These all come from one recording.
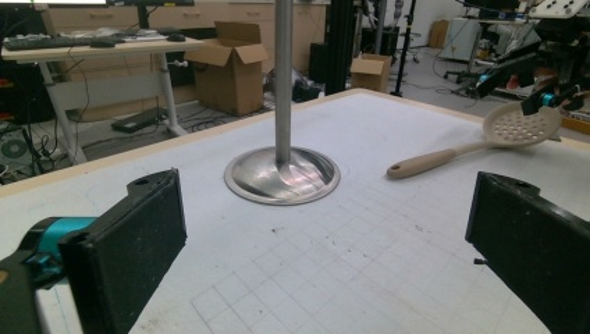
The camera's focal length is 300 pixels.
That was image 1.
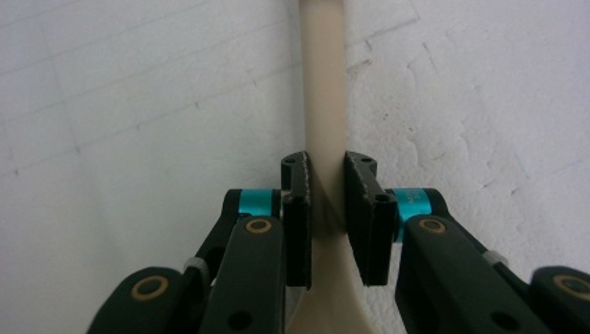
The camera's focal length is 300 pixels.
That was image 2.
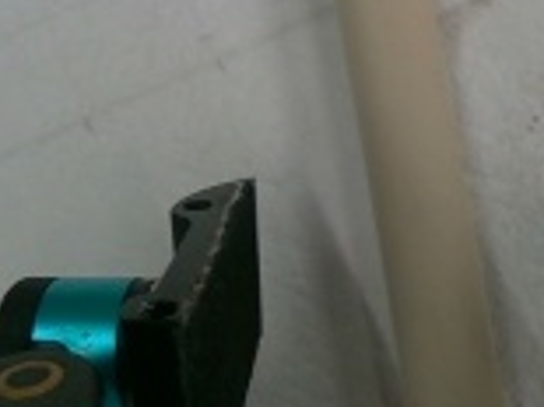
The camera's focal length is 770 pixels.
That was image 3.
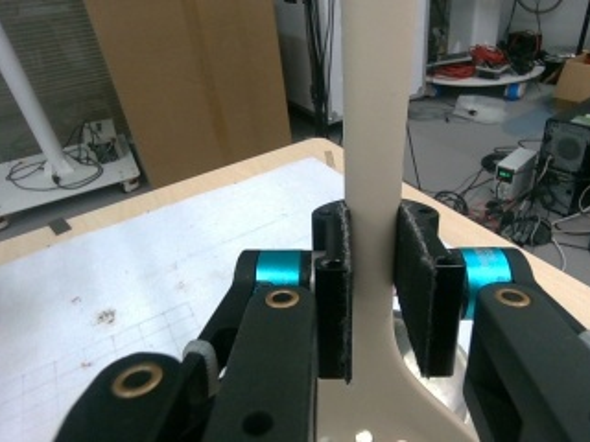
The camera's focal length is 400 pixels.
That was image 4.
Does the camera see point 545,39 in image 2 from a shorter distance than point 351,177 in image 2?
no
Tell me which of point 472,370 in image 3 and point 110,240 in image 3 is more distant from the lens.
point 110,240 in image 3
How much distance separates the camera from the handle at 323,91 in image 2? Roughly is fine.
0.1 m
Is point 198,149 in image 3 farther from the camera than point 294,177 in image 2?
yes
